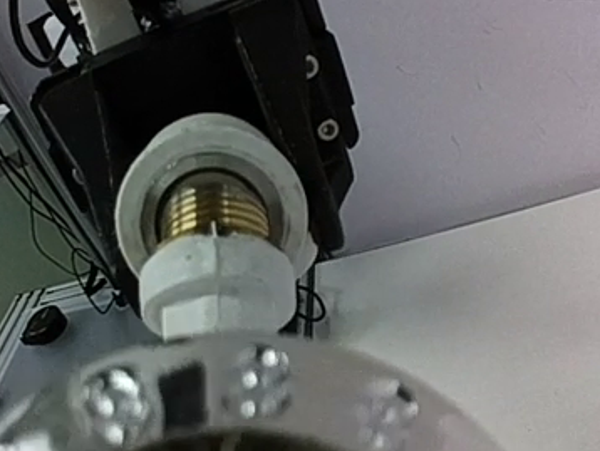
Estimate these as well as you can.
Which has the larger depth value, the spot at pixel <441, 111> or the spot at pixel <186, 269>?
[A] the spot at pixel <186, 269>
[B] the spot at pixel <441, 111>
Answer:
[B] the spot at pixel <441, 111>
How far does the spot at pixel <300, 56> sit from the spot at pixel <387, 12>?
[A] 14.0 in
[B] 21.1 in
Answer:
[B] 21.1 in
Depth estimate for the spot at pixel <584, 317>, please.
[A] 22.5 in
[B] 88.0 in
[C] 44.5 in
Answer:
[A] 22.5 in
Determine the distance from the spot at pixel <456, 388> to the spot at pixel <186, 269>.
[A] 99.7 in
[B] 216.7 in
[C] 21.1 in
[D] 45.9 in
Answer:
[C] 21.1 in
Estimate the true distance between the spot at pixel <98, 61> and the spot at pixel <441, 111>.
[A] 11.2 in
[B] 23.2 in
[C] 48.0 in
[D] 99.2 in
Answer:
[B] 23.2 in
Which would the camera see as farther away: the spot at pixel <98, 61> or the spot at pixel <456, 388>?
[A] the spot at pixel <98, 61>
[B] the spot at pixel <456, 388>
Answer:
[B] the spot at pixel <456, 388>
How far is the spot at pixel <300, 56> from where the picture was taken?
[A] 5.7 in
[B] 9.1 in
Answer:
[A] 5.7 in
